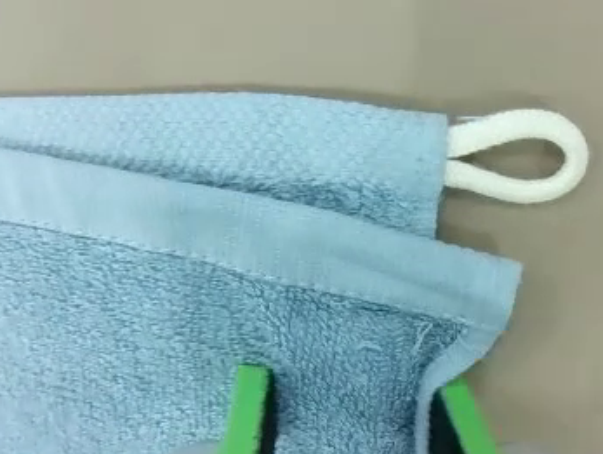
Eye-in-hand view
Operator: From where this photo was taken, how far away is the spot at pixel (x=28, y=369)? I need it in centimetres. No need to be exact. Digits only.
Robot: 17
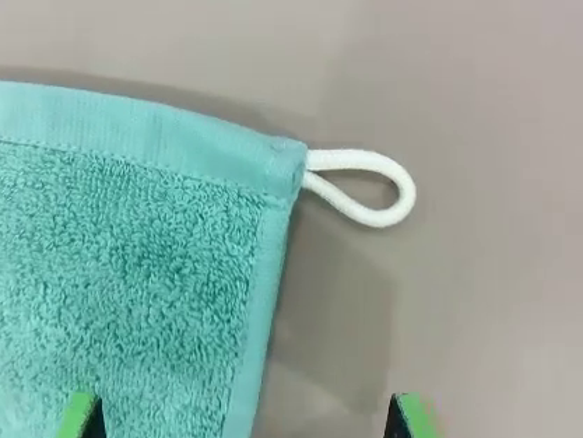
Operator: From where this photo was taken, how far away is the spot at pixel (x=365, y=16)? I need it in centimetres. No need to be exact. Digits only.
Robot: 13
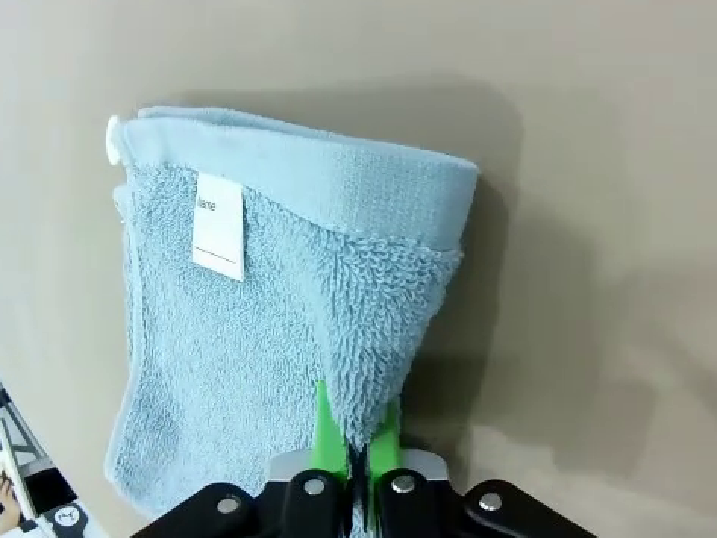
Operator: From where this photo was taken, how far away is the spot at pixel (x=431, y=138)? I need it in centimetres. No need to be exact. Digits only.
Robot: 14
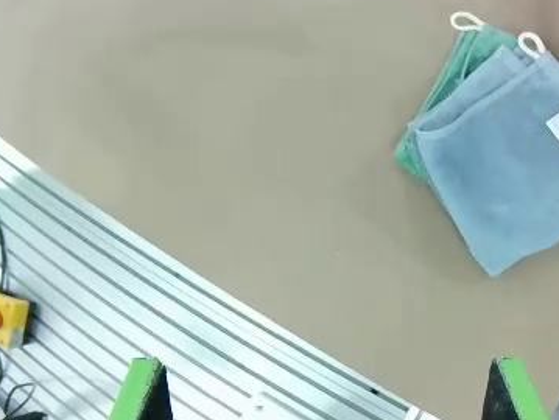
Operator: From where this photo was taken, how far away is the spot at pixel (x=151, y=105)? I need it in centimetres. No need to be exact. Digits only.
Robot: 64
